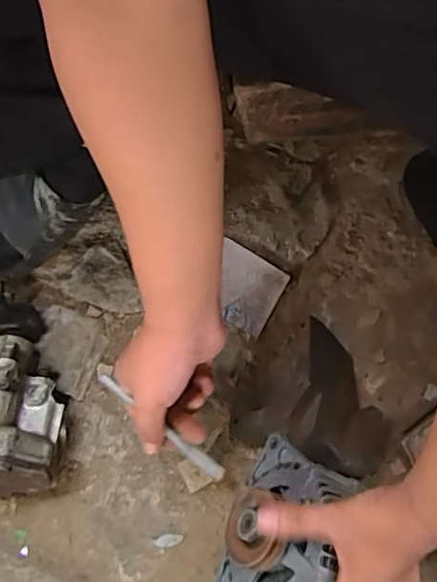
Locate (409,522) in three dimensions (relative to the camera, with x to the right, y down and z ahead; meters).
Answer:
(0.140, 0.166, 0.411)

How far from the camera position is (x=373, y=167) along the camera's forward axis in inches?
27.10

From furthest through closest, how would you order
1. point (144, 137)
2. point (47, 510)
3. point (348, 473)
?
point (47, 510) > point (348, 473) > point (144, 137)

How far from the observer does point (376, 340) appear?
667mm

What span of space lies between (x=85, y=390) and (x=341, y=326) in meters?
0.318

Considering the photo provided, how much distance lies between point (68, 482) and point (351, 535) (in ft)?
1.182

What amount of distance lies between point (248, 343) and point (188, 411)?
0.570 ft

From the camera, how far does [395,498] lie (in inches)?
16.78

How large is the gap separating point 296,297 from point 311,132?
20.8 centimetres

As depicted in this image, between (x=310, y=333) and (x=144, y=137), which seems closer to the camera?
(x=144, y=137)

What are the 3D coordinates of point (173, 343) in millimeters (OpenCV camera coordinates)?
(-34, 39, 452)

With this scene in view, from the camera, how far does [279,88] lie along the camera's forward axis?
560mm

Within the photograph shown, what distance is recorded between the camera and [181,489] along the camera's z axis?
2.163ft

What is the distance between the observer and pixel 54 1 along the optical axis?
0.303m

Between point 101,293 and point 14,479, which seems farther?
point 101,293

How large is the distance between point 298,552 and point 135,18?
0.433 m

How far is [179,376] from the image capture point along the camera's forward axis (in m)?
0.470

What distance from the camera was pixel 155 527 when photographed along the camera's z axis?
2.144 ft

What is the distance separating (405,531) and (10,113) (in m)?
0.477

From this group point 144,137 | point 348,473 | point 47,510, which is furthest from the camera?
point 47,510

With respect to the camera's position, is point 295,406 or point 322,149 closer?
point 295,406

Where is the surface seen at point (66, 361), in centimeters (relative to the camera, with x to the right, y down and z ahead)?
(-17.6, 7.9, 67.7)

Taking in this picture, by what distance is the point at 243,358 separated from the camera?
0.672 meters
